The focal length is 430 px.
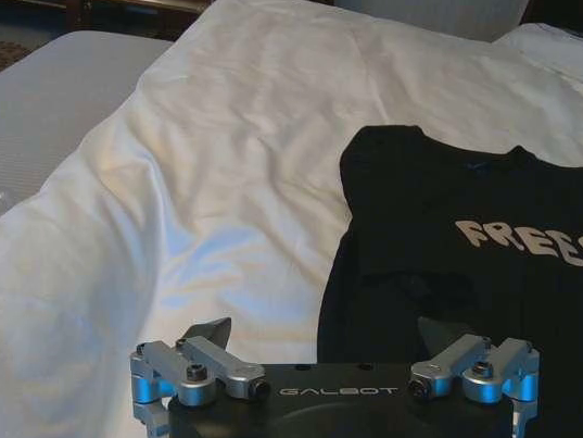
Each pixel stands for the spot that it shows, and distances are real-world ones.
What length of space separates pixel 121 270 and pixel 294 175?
0.739 feet

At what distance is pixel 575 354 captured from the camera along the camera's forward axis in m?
0.336

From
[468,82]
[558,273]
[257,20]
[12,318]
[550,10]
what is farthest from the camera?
[550,10]

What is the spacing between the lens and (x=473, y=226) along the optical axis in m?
0.460

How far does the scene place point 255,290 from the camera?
34.7cm

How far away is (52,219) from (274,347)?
21.4 cm

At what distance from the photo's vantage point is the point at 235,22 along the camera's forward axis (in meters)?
1.120

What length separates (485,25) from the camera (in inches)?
131.46

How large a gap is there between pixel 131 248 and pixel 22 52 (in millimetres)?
2654

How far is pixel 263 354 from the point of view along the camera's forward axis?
0.979 ft

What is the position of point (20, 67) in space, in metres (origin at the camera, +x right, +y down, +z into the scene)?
(-0.682, -0.380, 1.096)

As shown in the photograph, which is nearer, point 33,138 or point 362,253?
point 362,253

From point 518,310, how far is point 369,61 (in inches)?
28.25

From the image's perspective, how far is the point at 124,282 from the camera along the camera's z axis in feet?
1.142

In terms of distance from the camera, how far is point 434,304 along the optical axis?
0.345 meters

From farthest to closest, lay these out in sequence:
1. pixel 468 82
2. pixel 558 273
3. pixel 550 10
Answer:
pixel 550 10 → pixel 468 82 → pixel 558 273

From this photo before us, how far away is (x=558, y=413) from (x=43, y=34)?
3.261 meters

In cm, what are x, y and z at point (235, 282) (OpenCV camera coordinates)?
(-4.6, 5.2, 35.2)

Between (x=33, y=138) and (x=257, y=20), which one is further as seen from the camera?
(x=257, y=20)

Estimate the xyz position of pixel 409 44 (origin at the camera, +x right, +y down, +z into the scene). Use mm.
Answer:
(324, -479, 1173)

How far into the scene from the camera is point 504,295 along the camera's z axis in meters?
0.377

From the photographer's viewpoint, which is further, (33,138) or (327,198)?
(33,138)

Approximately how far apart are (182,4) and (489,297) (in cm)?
149.2
